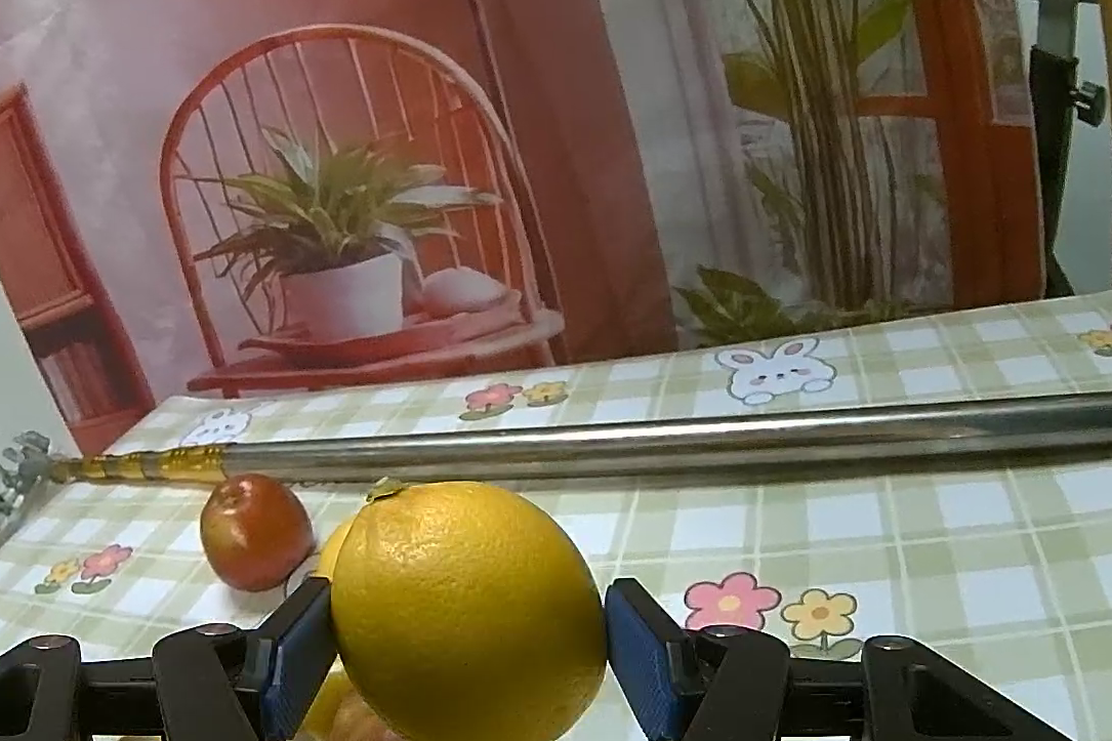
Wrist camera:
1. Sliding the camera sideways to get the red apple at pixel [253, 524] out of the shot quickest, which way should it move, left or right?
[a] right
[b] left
a
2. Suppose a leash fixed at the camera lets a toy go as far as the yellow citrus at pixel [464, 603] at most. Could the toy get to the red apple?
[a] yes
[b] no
b
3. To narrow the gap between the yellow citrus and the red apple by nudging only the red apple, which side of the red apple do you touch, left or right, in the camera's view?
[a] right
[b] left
b
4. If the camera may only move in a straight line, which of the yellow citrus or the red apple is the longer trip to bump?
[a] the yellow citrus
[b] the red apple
b
